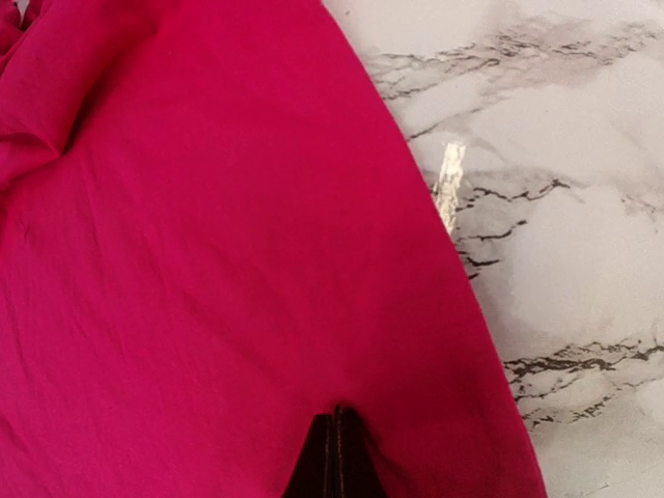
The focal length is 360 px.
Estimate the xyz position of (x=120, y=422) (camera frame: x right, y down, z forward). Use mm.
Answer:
(-89, 77, 127)

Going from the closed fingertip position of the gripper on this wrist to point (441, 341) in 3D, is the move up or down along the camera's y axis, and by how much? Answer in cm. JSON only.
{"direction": "up", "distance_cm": 2.7}

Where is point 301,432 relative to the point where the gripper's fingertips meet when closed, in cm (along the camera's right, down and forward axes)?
(-0.8, 0.5, 0.6)

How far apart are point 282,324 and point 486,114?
8.6cm

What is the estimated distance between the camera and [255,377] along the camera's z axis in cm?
10.6

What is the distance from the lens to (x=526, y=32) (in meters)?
0.09

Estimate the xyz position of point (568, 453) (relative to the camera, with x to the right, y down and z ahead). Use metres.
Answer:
(0.071, 0.060, 0.074)

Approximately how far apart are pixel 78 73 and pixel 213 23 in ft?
0.26

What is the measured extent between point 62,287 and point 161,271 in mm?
76

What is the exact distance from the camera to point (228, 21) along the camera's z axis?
0.12 meters

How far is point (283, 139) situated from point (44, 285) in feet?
0.51

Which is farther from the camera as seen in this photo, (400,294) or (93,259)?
(93,259)

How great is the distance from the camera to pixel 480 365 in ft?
0.27

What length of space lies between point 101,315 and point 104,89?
11.0cm

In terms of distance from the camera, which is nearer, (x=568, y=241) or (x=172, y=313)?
(x=568, y=241)

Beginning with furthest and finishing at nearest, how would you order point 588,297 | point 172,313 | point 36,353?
point 36,353 > point 172,313 > point 588,297

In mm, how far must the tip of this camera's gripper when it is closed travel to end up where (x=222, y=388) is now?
38

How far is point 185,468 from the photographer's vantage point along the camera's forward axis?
0.11 meters

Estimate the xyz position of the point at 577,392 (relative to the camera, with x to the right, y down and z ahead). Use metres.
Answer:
(0.070, 0.041, 0.076)

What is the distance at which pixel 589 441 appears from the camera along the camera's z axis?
0.238 feet

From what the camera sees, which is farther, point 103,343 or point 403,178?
point 103,343

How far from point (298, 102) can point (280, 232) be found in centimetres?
4.2

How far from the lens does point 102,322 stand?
132mm

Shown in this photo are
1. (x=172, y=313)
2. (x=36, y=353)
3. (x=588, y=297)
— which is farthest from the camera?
(x=36, y=353)

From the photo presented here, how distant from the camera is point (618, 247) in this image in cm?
7.6

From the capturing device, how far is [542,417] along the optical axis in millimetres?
79

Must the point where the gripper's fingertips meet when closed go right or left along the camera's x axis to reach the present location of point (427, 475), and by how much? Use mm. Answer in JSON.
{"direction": "right", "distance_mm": 29}
